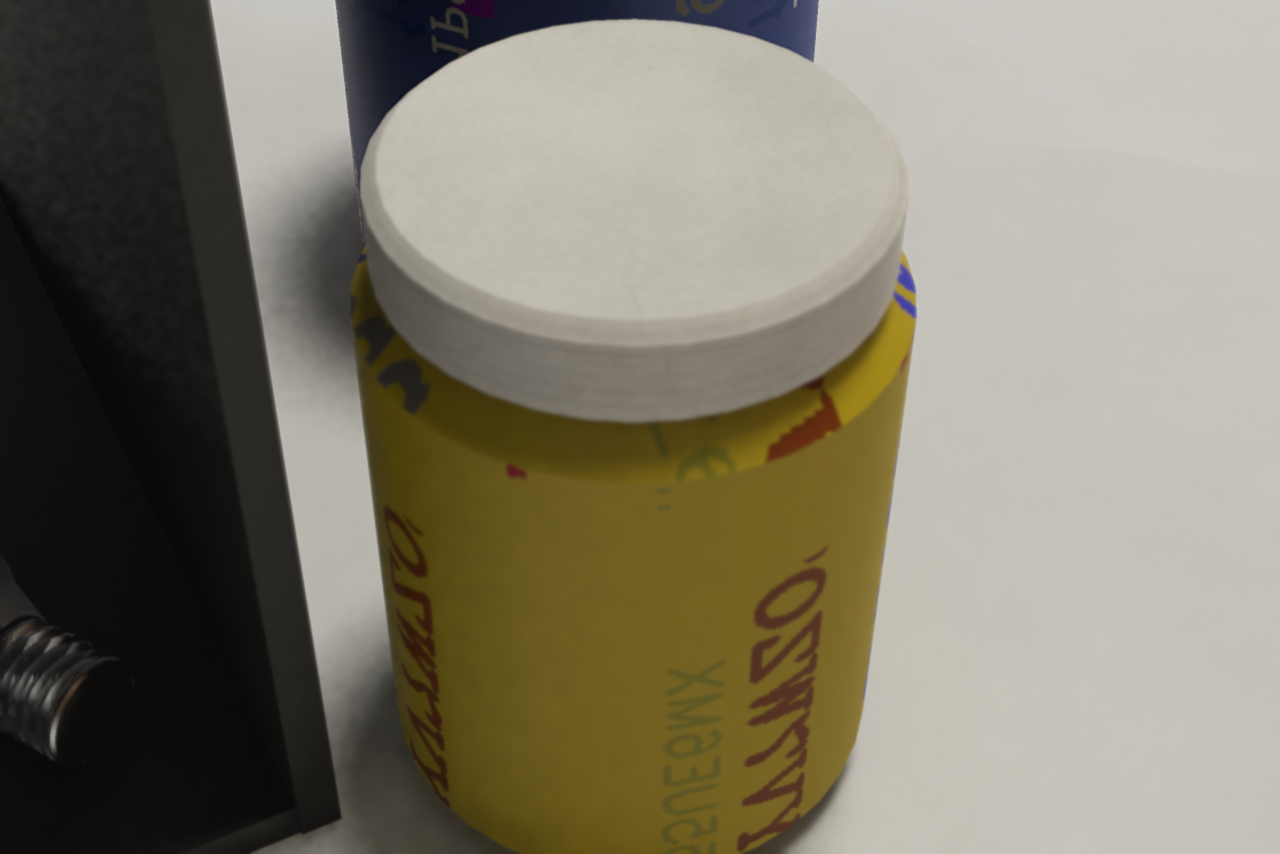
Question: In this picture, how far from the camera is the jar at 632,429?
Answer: 22.1cm.

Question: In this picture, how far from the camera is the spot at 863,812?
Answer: 28.9cm.

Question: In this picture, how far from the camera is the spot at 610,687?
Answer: 24.5cm.

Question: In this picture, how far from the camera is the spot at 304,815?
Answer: 28.2cm.

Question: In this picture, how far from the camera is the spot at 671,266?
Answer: 21.7cm.

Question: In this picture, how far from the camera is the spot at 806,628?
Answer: 24.9cm.

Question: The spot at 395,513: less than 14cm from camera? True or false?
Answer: False.

